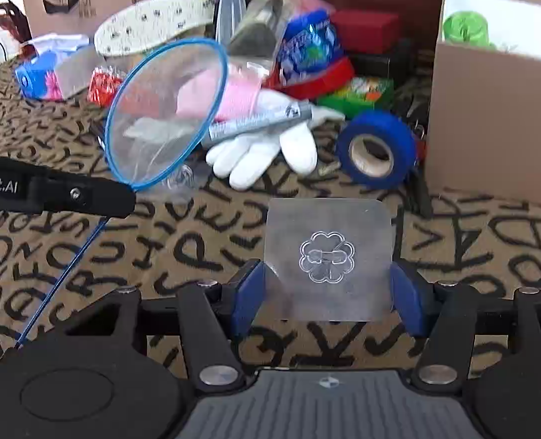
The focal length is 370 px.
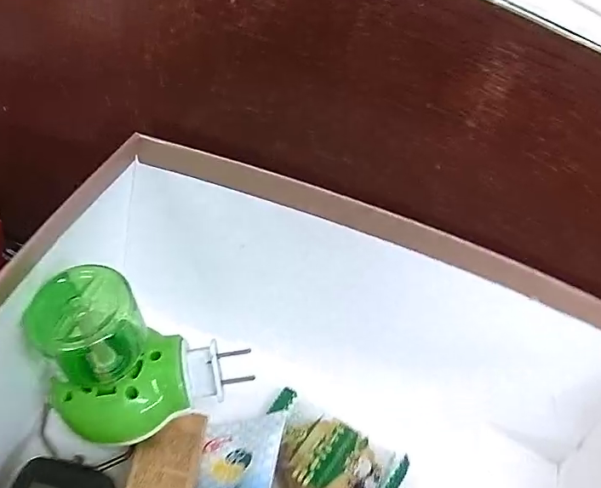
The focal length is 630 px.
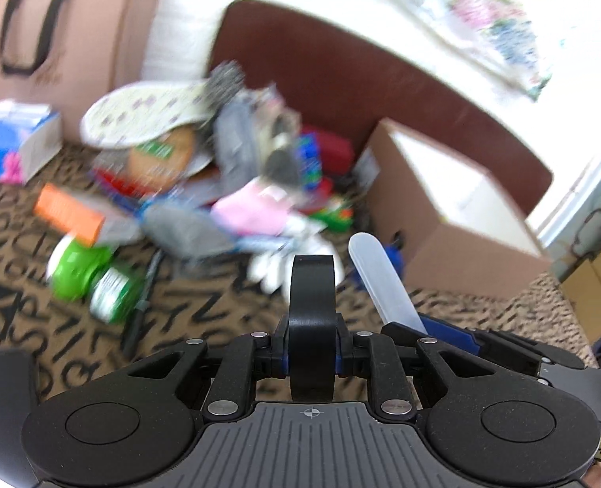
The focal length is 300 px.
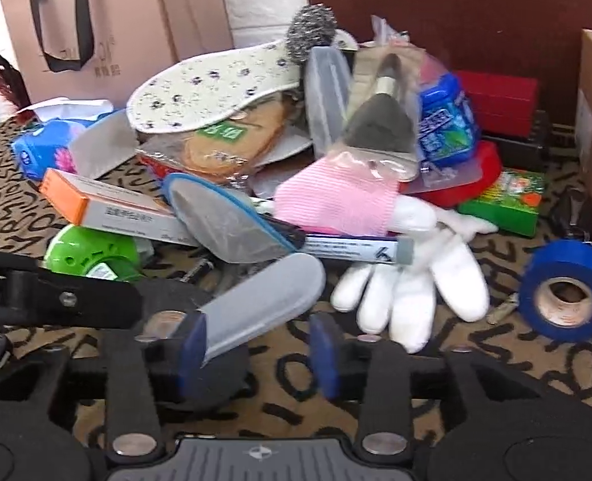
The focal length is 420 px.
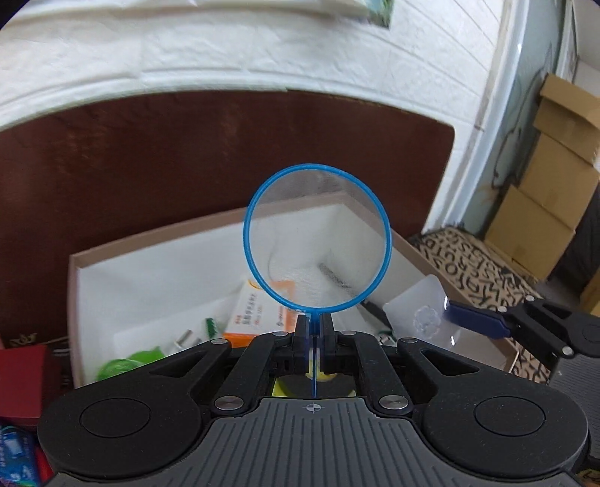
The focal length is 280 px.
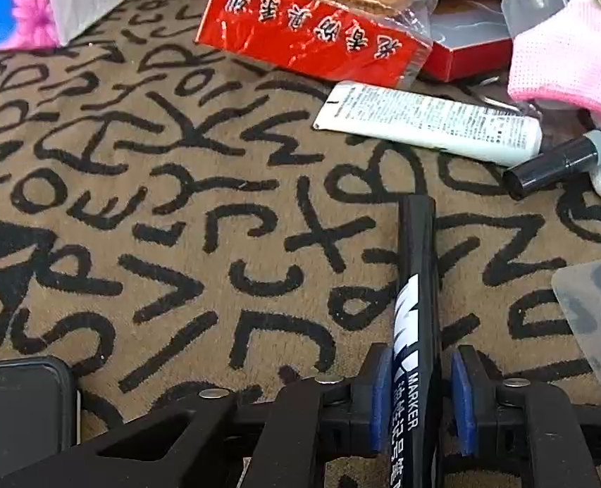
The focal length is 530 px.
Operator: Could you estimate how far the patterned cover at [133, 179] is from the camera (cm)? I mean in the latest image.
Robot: 22.2 cm
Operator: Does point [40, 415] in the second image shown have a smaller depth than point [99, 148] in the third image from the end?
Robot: yes
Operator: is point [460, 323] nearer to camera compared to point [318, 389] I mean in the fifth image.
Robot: yes
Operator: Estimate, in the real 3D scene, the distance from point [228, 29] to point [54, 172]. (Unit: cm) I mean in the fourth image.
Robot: 32.9 cm
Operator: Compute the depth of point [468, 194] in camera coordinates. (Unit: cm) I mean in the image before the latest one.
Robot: 68.8 cm
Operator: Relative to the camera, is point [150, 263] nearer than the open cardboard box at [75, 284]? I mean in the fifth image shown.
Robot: no
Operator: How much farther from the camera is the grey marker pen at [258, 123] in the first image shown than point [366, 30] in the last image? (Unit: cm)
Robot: 7.4 cm
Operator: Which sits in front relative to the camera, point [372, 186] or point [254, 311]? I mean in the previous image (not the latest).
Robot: point [254, 311]
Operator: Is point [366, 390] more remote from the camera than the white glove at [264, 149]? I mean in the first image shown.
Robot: no
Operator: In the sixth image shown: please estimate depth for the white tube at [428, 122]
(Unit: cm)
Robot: 22.5 cm
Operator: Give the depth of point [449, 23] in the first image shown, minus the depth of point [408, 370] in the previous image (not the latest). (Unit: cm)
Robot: 20.7 cm
